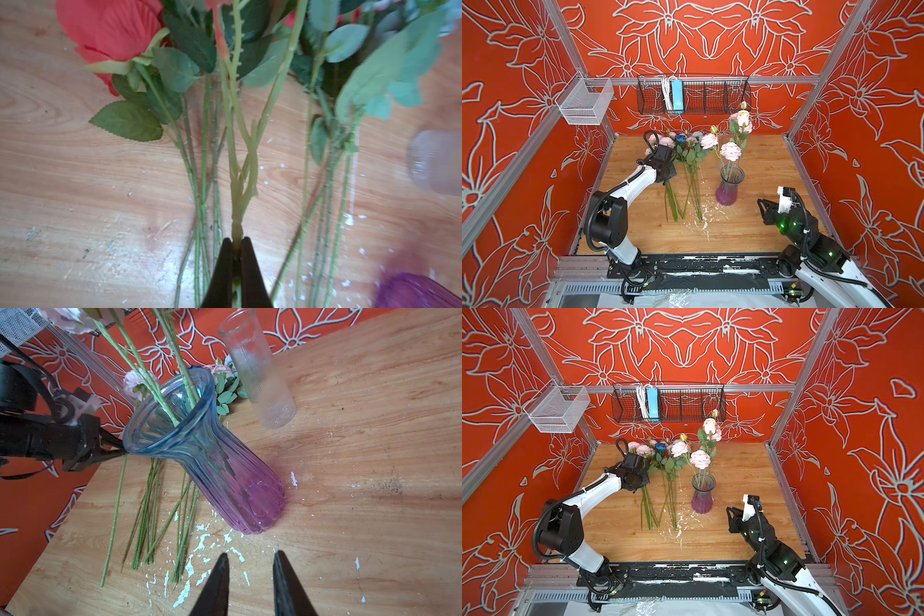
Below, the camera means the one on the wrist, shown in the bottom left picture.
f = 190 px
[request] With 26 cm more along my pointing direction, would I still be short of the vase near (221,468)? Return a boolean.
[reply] false
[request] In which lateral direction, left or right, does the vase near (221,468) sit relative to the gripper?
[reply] left
